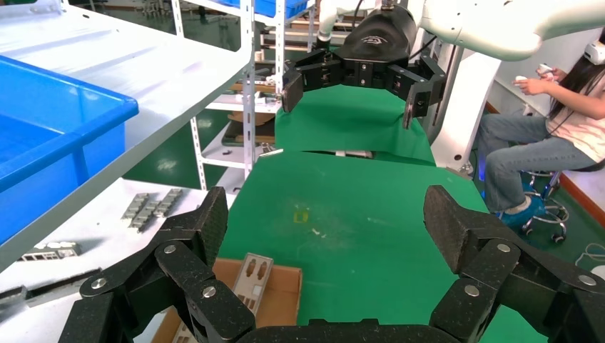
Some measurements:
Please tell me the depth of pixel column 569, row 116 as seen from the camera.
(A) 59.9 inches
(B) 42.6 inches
(A)
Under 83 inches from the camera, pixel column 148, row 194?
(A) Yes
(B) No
(A)
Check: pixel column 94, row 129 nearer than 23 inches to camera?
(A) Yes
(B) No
(A)
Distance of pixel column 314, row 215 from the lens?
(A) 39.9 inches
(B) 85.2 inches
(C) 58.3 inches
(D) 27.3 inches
(D)
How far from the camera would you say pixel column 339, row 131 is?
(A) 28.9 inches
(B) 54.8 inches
(B)
